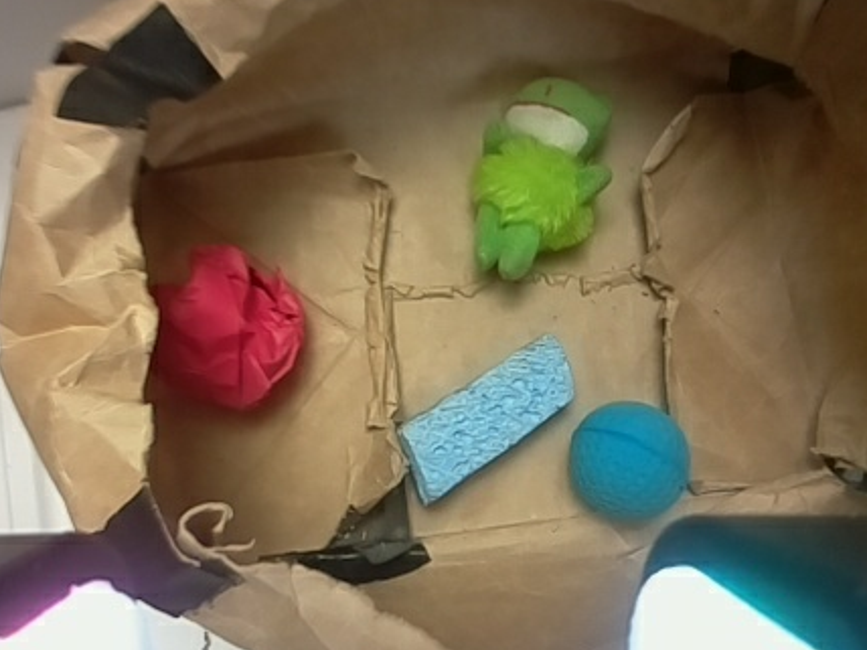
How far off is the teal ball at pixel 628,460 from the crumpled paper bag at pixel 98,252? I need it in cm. They're about 17.4 cm apart.
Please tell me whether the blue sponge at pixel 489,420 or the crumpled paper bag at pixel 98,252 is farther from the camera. The blue sponge is further away.
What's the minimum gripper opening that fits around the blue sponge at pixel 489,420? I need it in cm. About 2.7 cm, judging by the image.
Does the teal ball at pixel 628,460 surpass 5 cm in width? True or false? False.
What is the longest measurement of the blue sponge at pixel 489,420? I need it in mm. I make the blue sponge at pixel 489,420 about 67 mm.
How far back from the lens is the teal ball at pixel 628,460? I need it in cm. Roughly 22.0 cm from the viewpoint.
